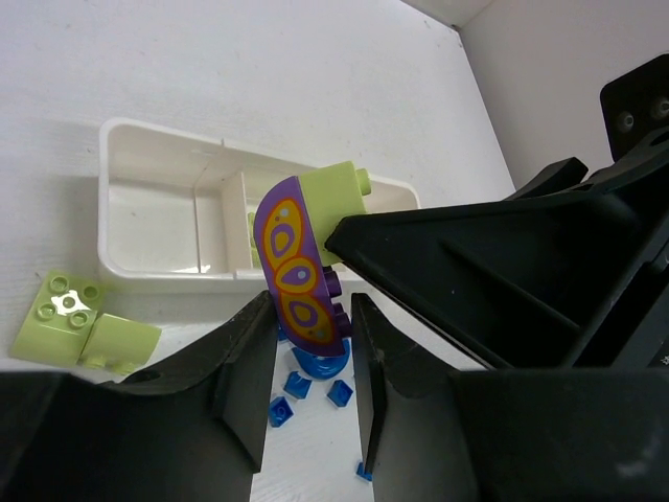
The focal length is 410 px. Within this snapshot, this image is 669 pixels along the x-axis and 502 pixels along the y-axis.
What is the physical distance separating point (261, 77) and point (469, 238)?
34.3 centimetres

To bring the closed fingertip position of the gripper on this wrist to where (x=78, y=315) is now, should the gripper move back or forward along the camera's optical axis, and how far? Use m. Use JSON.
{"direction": "forward", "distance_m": 0.080}

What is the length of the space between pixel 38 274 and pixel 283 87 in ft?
0.943

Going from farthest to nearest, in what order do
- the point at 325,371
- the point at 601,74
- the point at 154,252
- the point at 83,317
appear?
the point at 601,74
the point at 325,371
the point at 154,252
the point at 83,317

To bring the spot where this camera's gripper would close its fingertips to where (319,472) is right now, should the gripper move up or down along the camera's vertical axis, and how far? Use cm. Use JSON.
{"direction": "down", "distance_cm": 14.9}

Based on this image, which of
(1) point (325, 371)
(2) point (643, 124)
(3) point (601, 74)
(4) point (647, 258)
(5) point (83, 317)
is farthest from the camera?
(3) point (601, 74)

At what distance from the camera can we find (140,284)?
238mm

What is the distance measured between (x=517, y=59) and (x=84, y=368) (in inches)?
31.61

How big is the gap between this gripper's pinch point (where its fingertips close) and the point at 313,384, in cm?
20.5

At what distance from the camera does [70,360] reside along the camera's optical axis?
0.749 ft

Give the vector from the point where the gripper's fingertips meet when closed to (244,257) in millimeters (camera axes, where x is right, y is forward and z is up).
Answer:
(-60, 143, 16)

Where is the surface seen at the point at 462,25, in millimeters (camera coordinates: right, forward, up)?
(249, 802, 458)

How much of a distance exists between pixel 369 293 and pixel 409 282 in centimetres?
27.5

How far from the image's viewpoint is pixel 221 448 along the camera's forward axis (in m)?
0.081

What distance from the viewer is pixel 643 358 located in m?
0.131

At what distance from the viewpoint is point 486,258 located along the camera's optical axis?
0.133m

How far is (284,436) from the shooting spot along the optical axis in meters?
0.305

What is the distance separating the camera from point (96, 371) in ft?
0.799

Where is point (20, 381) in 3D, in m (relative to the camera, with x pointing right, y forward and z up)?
(-0.027, 0.034, -0.010)

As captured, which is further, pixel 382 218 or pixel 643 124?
pixel 643 124

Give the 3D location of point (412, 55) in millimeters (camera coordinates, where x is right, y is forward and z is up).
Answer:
(116, 623, 308)

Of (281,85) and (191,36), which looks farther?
(281,85)

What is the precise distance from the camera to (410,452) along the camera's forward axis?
0.202 ft

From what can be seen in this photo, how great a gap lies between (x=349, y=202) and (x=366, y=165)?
0.340 metres

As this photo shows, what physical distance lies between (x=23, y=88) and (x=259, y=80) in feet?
0.655

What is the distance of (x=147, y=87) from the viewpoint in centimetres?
32.4

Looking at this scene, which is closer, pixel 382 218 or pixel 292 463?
pixel 382 218
